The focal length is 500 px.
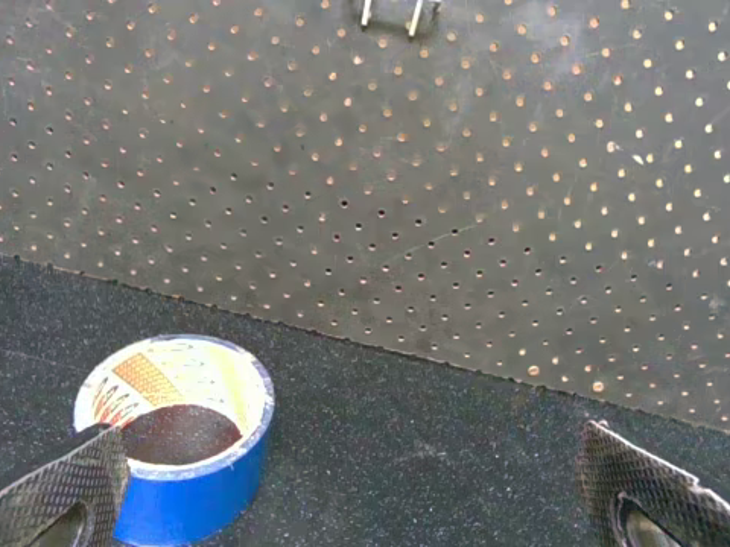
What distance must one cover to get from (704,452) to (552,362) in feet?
0.415

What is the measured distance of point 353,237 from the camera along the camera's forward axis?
1.147 ft

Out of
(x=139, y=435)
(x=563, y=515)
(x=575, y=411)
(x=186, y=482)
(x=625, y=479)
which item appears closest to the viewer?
(x=625, y=479)

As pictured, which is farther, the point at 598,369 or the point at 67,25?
the point at 598,369

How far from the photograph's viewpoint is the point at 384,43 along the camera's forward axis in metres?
0.300

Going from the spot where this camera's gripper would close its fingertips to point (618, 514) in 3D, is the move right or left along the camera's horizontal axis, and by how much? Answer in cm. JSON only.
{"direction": "right", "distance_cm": 4.5}

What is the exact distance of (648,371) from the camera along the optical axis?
378 mm

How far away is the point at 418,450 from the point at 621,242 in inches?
7.63

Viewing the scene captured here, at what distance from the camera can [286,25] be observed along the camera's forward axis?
11.76 inches

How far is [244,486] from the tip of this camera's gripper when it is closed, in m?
0.159

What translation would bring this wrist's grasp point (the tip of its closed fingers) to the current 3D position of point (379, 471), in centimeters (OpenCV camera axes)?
(1.0, 8.2, 18.4)

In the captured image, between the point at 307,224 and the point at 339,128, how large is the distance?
0.069m

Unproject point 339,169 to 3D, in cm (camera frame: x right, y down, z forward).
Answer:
(-1.7, -6.9, 33.1)

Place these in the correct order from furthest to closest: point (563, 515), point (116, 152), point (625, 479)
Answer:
point (116, 152) > point (563, 515) > point (625, 479)

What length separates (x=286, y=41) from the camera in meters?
0.302

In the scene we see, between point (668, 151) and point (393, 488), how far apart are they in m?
0.265

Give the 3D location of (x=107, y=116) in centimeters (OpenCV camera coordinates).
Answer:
(-17.2, -10.5, 32.7)

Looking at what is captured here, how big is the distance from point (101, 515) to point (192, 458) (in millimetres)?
188

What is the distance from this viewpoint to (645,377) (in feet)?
1.247

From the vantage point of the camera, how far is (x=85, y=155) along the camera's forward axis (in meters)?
0.338

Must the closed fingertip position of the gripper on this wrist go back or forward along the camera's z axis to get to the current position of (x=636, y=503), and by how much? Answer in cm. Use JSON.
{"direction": "back", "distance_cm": 2.0}

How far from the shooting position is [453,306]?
366mm

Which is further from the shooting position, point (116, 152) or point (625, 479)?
point (116, 152)

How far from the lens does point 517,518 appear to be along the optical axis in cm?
27.8

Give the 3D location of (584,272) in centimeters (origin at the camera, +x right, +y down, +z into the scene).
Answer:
(15.3, -0.1, 34.9)

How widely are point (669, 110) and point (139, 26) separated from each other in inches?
12.94
